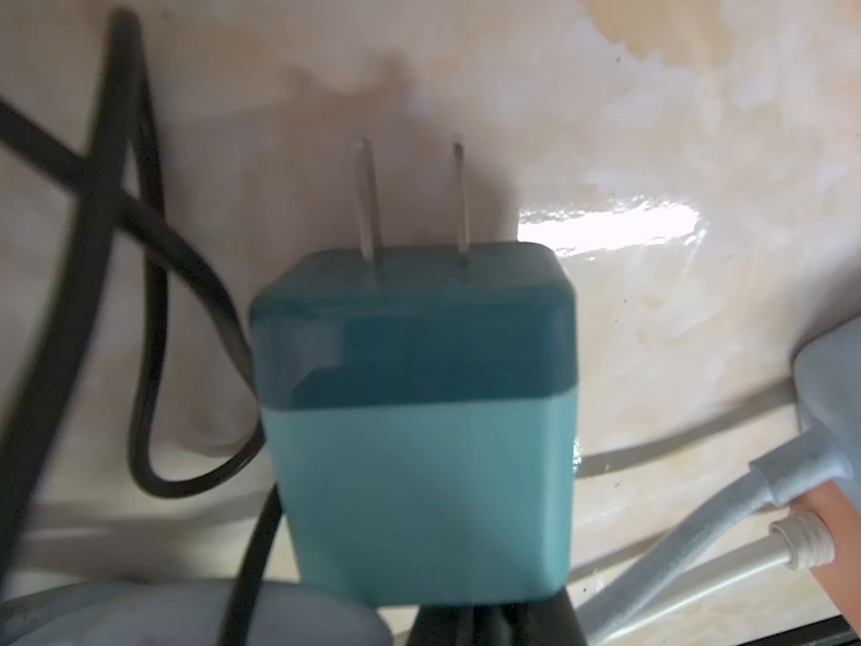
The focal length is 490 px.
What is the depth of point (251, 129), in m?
0.068
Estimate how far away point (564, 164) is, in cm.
8.0
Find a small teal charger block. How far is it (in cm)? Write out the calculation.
Location: (412, 357)
Opposite edges: (265, 433), (575, 419)
Size in the image = sqrt((575 - 265)**2 + (433 - 419)**2) = 310 px
Actual size ~ 3.8 cm
Depth = focal length * actual size / size in the image = 490 * 3.8 / 310 = 6.0 cm
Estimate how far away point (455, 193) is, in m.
0.078
